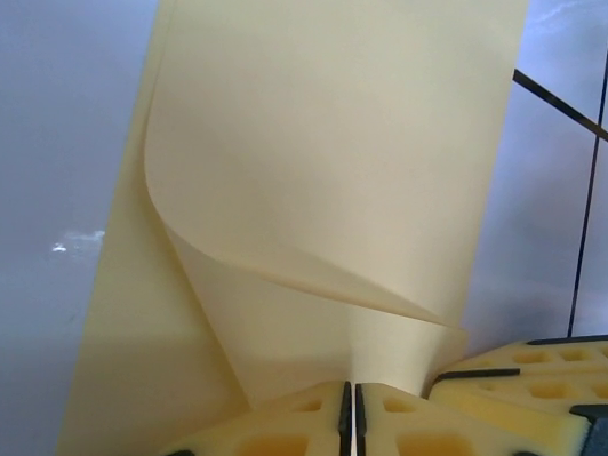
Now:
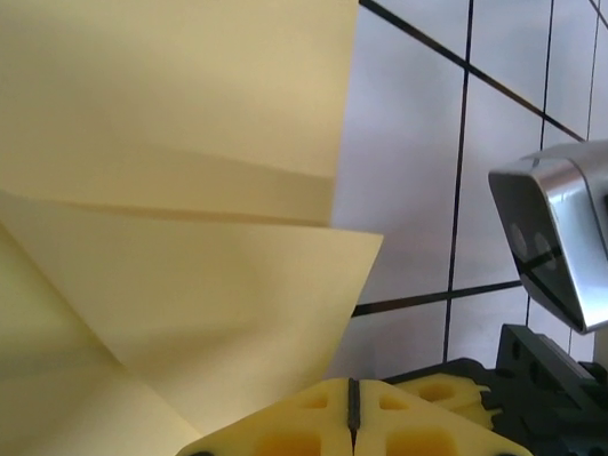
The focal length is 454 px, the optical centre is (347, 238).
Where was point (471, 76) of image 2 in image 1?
[601, 141]
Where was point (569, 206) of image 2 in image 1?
out of view
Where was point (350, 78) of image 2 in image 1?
[493, 151]
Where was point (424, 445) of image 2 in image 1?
on the gripper
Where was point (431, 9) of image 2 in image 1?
[571, 76]
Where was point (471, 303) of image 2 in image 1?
hidden
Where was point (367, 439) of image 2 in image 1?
on the gripper
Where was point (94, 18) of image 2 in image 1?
[282, 110]
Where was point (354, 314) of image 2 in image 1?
hidden
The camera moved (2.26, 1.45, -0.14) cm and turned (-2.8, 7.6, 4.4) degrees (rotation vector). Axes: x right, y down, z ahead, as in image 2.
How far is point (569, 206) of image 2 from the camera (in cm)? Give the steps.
Same point in image 1: out of view, so can't triangulate
Estimated depth ≈ 9.8 cm
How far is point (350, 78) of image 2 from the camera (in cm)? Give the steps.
Same point in image 1: (493, 151)
Lens distortion: small
Corrected for the turn = (493, 151) rotated by (2.8, -7.6, -4.4) degrees = (422, 122)
Shift in x = 422 - 350 = 72 px
Pixels from centre = 422 - 347 = 75 px
Depth = (focal length * move right - pixels from centre * move ahead) / shift = (454 * 2.26 - 75 * (-0.14)) / 72 = (1026.04 - (-10.5)) / 72 = 1036.54 / 72 = 14.4 cm
